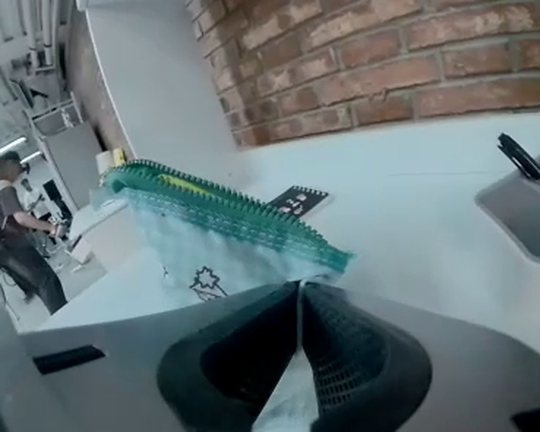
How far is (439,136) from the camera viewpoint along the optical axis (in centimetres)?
23.9

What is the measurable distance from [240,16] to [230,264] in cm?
56.7

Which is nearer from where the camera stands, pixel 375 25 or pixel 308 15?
pixel 375 25

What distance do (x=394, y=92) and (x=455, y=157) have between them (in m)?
0.169

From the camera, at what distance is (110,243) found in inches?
43.19

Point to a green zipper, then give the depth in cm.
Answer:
[220, 205], 12.2 cm

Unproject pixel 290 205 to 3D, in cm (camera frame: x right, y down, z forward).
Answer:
(3.3, -1.6, 35.8)

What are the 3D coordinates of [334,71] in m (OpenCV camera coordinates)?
(0.121, -0.282, 0.359)

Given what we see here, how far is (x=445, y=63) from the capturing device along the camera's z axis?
229 millimetres

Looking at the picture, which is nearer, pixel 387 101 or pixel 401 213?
pixel 401 213

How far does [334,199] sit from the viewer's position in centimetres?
32.1

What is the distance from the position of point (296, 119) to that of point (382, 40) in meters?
0.260

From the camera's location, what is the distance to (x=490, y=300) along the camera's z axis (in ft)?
0.374

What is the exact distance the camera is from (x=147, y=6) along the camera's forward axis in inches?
13.35

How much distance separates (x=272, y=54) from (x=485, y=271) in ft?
1.745

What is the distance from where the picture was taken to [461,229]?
0.173 meters

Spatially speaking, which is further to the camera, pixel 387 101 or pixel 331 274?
pixel 387 101

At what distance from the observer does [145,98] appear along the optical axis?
0.400 m
